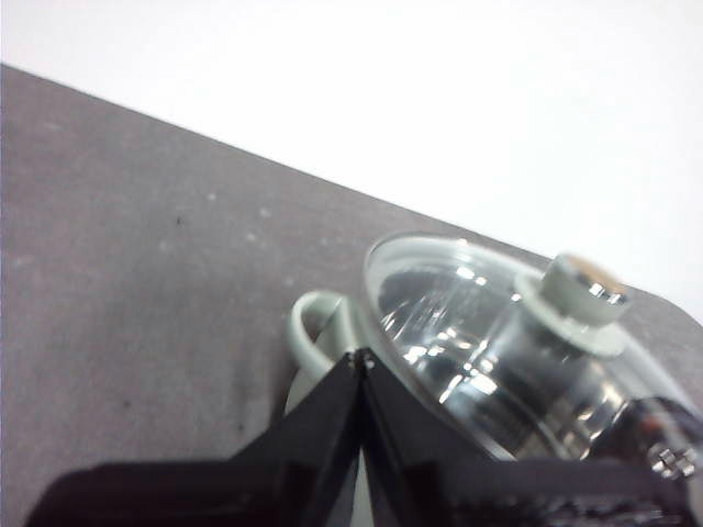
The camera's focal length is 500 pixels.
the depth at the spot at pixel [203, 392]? 33.6 centimeters
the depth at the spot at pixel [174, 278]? 42.4 centimeters
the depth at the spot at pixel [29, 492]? 24.0 centimeters
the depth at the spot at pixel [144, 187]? 53.4 centimeters
